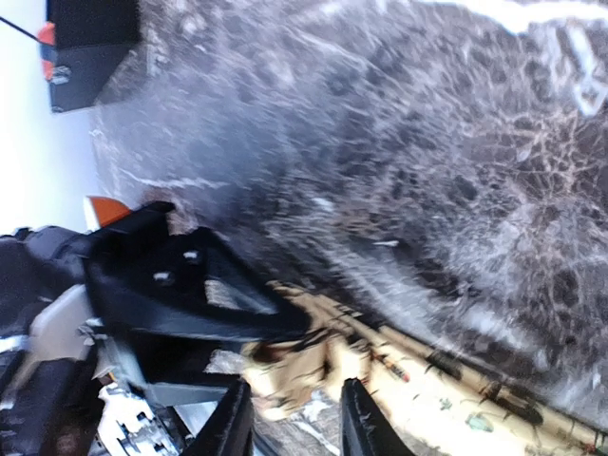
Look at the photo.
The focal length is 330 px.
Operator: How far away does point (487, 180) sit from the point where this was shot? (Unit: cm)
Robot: ~7.4 cm.
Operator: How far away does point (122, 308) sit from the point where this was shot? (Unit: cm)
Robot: ~11.7 cm.
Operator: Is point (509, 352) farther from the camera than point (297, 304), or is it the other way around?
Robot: Point (297, 304).
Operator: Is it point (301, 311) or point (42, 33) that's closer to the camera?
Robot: Point (301, 311).
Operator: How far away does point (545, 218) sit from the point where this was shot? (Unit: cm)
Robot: ~6.4 cm.
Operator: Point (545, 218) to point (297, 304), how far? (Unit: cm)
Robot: ~10.2 cm.
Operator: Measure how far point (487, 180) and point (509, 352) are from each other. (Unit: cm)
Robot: ~5.3 cm.
